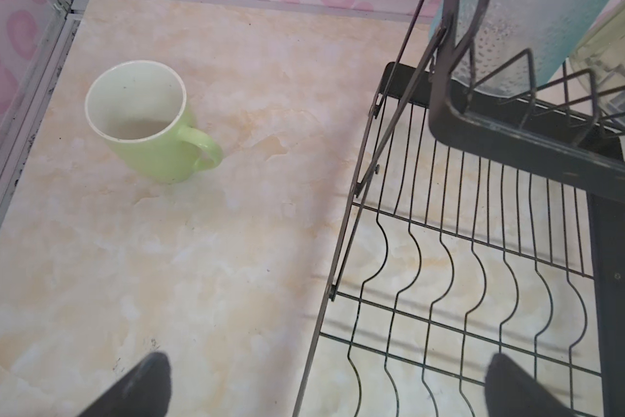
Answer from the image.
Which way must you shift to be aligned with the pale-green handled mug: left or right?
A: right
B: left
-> B
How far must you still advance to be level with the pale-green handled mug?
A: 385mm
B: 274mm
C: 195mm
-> B
